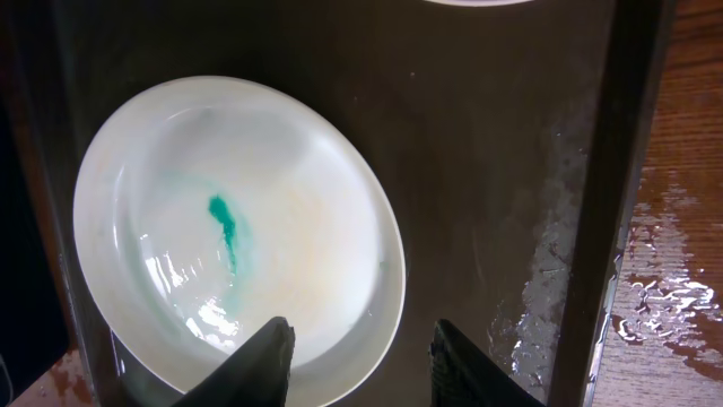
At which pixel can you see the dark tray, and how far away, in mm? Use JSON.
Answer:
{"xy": [507, 170], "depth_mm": 174}

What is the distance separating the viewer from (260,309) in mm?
216

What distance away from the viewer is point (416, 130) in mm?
178

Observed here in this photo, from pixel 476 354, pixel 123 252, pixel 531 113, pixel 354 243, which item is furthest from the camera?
pixel 123 252

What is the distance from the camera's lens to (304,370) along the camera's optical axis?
0.709 ft

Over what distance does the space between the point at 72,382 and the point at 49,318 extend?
0.061m

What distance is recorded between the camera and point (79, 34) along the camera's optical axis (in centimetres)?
20.3

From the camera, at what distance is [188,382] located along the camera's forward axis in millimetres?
224

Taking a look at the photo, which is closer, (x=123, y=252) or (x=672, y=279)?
(x=672, y=279)

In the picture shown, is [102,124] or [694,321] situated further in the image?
[102,124]

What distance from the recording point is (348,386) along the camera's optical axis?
0.201 m

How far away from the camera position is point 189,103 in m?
0.186

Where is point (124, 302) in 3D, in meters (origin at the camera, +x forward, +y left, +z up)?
(0.219, 0.140, -0.060)

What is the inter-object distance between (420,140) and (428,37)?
4.7cm

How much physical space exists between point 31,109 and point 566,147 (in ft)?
0.983

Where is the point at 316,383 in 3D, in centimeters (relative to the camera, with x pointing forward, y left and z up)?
(21.0, 2.4, -10.5)

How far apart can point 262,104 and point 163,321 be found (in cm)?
15.3

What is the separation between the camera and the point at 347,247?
193mm
